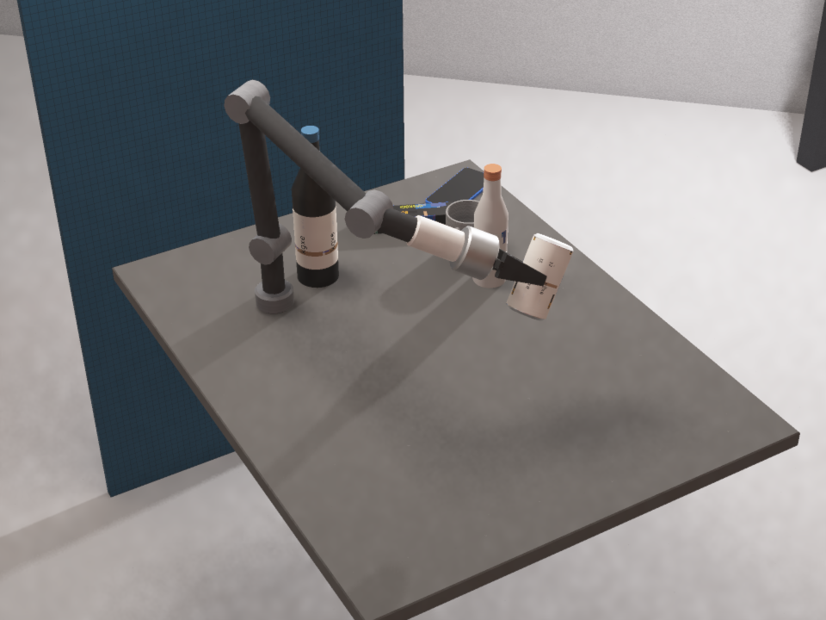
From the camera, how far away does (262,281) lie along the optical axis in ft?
8.064

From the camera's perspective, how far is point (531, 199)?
4.324 meters

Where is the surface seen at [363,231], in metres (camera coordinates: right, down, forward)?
(-0.073, -0.116, 2.078)

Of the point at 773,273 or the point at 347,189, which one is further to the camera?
the point at 773,273

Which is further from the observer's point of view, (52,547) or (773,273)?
(773,273)

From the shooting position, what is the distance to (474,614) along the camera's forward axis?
2.990 m

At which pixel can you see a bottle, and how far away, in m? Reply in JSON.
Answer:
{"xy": [314, 226], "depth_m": 2.460}

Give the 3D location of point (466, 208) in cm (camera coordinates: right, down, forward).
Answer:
(10.0, -18.8, 262.3)

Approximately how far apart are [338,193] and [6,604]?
143.3cm

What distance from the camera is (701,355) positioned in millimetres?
2373

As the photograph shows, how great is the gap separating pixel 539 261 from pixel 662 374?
34.2 centimetres

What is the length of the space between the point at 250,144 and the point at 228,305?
0.336m

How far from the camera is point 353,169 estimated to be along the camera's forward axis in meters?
3.142

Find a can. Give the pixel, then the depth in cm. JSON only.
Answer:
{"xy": [547, 263], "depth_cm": 214.1}

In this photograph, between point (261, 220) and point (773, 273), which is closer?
point (261, 220)

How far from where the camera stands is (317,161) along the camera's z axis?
2.146m

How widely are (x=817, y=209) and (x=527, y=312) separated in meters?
2.380

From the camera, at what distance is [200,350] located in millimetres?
2393

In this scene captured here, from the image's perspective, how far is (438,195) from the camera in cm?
277.4
